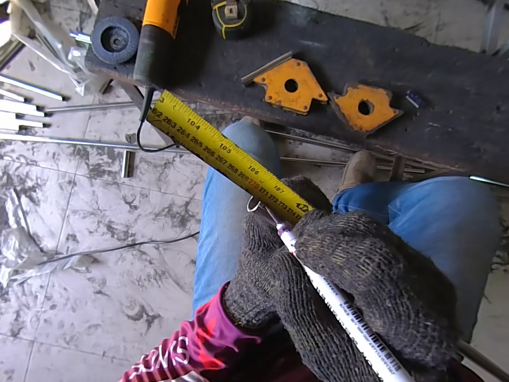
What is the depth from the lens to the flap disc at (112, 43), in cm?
51.4
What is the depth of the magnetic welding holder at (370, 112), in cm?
50.6
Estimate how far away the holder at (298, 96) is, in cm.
50.7
